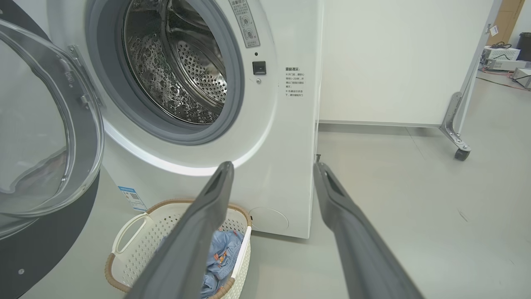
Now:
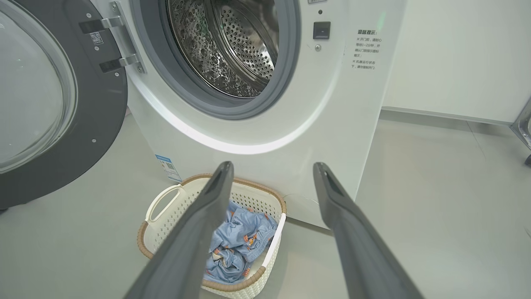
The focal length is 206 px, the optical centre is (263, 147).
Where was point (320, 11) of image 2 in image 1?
[256, 53]
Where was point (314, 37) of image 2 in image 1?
[254, 73]
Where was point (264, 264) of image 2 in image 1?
[232, 275]
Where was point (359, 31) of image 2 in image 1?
[286, 68]
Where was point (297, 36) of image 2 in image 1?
[241, 72]
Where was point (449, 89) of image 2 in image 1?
[384, 101]
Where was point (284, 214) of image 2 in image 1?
[250, 227]
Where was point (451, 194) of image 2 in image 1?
[396, 190]
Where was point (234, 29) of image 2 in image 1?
[191, 61]
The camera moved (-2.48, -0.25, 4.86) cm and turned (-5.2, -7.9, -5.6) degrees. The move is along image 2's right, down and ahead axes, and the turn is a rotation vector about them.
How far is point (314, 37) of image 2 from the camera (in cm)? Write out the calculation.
Match in image 1: (254, 73)
Lens distortion: small
Corrected for the turn = (254, 73) rotated by (5.2, 7.9, 5.6) degrees = (291, 51)
Shift in x = 291 − 314 = -23 px
Pixels from centre = 291 − 263 = 28 px
Depth = (focal length × move right − pixels from centre × move ahead) ÷ shift = (206 × (-2.48) − 28 × 4.86) ÷ (-23) = (-510.88 − 136.08) ÷ (-23) = -646.96 ÷ (-23) = 28.1 cm
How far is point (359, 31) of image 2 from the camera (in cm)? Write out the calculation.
Match in image 1: (286, 68)
Lens distortion: small
Corrected for the turn = (286, 68) rotated by (5.2, 7.9, 5.6) degrees = (326, 47)
Shift in x = 326 − 359 = -33 px
Pixels from centre = 326 − 263 = 63 px
Depth = (focal length × move right − pixels from centre × move ahead) ÷ shift = (206 × (-2.48) − 63 × 4.86) ÷ (-33) = (-510.88 − 306.18) ÷ (-33) = -817.06 ÷ (-33) = 24.8 cm
